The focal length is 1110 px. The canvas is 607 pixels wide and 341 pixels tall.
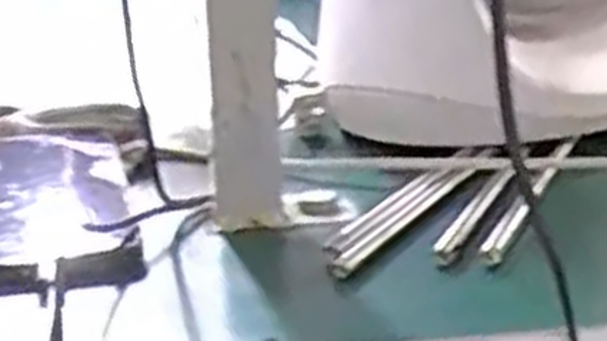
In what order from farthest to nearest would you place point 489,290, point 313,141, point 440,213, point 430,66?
point 313,141 > point 430,66 > point 440,213 > point 489,290

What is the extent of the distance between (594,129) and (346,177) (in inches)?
5.44

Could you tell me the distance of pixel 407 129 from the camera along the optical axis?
0.597 metres

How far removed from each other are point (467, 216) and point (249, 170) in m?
0.097

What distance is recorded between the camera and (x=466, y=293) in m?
0.443

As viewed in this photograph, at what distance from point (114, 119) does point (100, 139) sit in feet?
0.045

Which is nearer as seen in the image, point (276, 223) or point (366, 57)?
point (276, 223)

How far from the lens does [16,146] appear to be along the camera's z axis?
0.564 metres

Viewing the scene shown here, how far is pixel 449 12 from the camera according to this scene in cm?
54.5

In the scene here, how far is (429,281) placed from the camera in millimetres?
442

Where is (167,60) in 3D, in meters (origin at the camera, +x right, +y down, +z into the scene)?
(-0.128, -0.104, 1.048)

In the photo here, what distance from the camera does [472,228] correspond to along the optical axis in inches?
18.71

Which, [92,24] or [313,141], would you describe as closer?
[313,141]

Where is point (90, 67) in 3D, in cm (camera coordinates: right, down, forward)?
(-20.5, -9.9, 106.8)

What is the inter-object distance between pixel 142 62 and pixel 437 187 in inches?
21.69

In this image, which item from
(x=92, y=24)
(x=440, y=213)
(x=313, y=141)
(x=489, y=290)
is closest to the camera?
(x=489, y=290)

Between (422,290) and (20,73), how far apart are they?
2.359ft

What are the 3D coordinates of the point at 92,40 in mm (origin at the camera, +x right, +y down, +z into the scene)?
(-195, -120, 1020)

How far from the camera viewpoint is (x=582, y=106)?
550mm

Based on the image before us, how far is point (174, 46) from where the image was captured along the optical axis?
1.041 meters

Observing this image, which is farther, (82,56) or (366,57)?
(82,56)

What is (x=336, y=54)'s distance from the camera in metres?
0.592

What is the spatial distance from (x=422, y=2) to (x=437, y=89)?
4.4 centimetres
